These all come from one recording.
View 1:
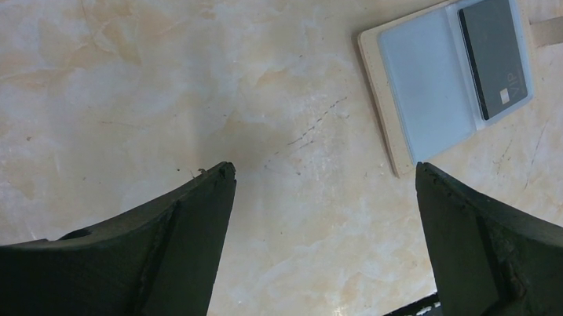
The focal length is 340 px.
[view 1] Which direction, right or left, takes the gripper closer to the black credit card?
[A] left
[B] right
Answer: B
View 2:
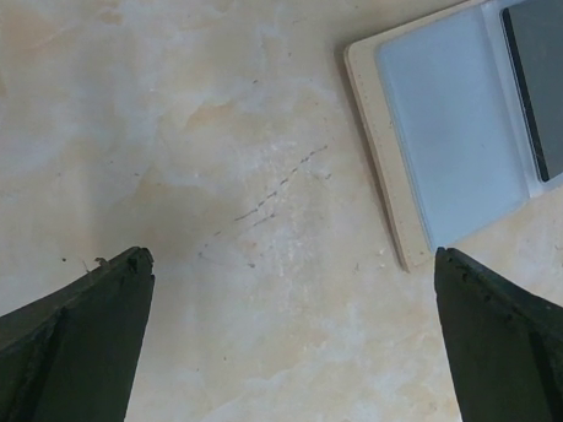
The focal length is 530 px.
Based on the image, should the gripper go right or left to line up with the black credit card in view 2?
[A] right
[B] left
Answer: A
